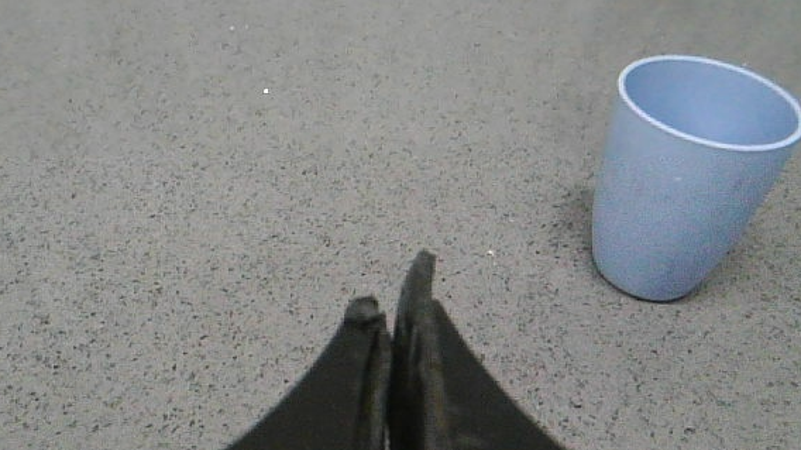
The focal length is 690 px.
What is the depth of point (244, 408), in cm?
29.5
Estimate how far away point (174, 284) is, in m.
0.347
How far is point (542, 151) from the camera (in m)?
0.459
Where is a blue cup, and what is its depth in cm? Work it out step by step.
Position in the image: (660, 209)
Edges: (672, 300), (720, 62)
Size in the image = √((720 - 672)² + (300 - 62)²) = 243 px
Physical size ≈ 11.9 cm
Depth = focal length × physical size / size in the image = 690 × 11.9 / 243 = 33.8 cm
